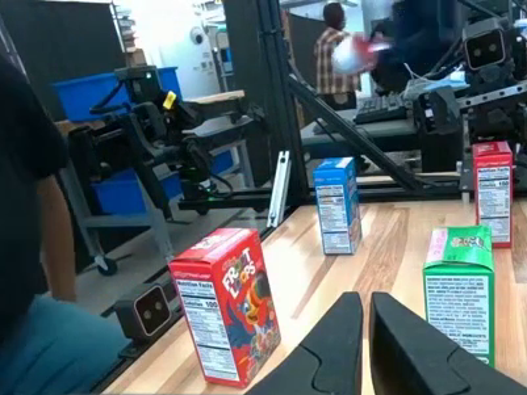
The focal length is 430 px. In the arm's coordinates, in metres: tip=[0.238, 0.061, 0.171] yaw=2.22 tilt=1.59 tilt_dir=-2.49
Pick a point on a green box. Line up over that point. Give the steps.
Green box: at (459, 281)
Going straight down, the gripper lands: below the image
Error right in the image ≈ 0.060 m
Error up in the image ≈ 0.137 m
Image right, in the arm's axes = (cos(yaw), sin(yaw)) = (cos(2.22), sin(2.22)) = (-0.605, 0.797)
Image up, in the arm's axes = (-sin(yaw), cos(yaw)) = (-0.797, -0.605)
Move = error right × image right + error up × image up = 0.060 × (-0.605, 0.797) + 0.137 × (-0.797, -0.605) = (-0.145, -0.035) m
New position = tip + move = (0.238, 0.061) + (-0.145, -0.035) = (0.093, 0.026) m
Distance to move = √((-0.145)² + (-0.035)²) = 0.149 m
Lined up before moving (within 0.02 m)? 0.149 ≥ 0.02, so no
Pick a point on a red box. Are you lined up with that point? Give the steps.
Red box: at (220, 276)
Going straight down, the gripper lands: below the image
Error right in the image ≈ -0.104 m
Error up in the image ≈ 0.203 m
Image right, in the arm's axes = (cos(yaw), sin(yaw)) = (cos(2.22), sin(2.22)) = (-0.605, 0.797)
Image up, in the arm's axes = (-sin(yaw), cos(yaw)) = (-0.797, -0.605)
Move = error right × image right + error up × image up = -0.104 × (-0.605, 0.797) + 0.203 × (-0.797, -0.605) = (-0.099, -0.206) m
New position = tip + move = (0.238, 0.061) + (-0.099, -0.206) = (0.139, -0.145) m
Distance to move = √((-0.099)² + (-0.206)²) = 0.229 m
Lined up (within 0.02 m)? 0.229 ≥ 0.02, so no
